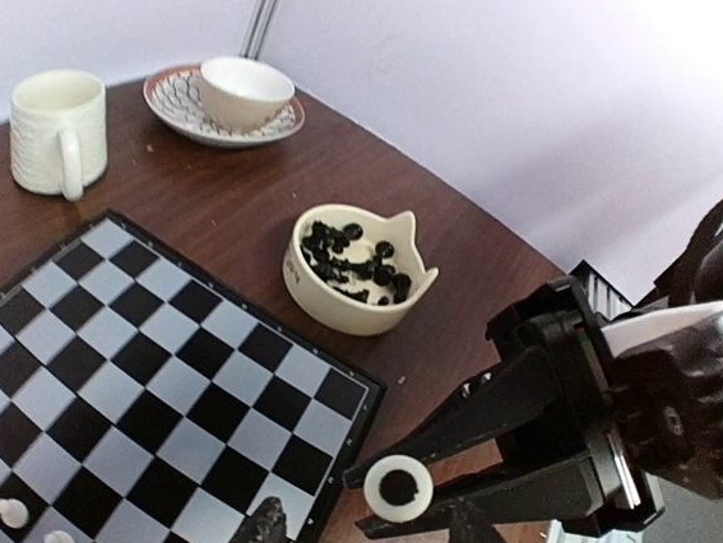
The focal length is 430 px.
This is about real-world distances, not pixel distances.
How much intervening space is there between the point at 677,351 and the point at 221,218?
1.277 ft

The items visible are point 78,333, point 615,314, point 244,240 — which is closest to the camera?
point 78,333

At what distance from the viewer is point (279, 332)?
31.7cm

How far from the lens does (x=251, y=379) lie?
278 mm

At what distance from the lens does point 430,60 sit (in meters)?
0.622

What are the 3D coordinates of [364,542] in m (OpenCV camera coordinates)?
(0.001, 0.177, 0.242)

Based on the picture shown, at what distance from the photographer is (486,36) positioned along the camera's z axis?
0.562 metres

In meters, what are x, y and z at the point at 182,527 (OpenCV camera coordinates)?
(-0.100, 0.140, 0.194)

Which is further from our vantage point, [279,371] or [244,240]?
[244,240]

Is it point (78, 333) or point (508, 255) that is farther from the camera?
point (508, 255)

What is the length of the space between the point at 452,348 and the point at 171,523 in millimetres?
289

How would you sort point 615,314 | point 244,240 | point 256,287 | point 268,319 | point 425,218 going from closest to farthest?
point 268,319, point 256,287, point 244,240, point 425,218, point 615,314

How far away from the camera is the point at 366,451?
28.9 cm

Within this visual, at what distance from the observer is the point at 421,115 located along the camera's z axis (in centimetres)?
67.5

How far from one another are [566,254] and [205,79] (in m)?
0.594

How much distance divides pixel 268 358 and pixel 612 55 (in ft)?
1.942

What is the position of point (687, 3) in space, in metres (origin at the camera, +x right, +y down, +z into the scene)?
(0.441, -0.375, 0.390)

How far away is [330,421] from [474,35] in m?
0.578

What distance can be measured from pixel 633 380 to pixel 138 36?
677mm

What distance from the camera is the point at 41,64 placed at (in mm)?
389

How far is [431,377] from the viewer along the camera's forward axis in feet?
1.195

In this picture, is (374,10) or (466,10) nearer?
(466,10)

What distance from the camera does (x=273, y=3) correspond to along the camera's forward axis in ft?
2.232
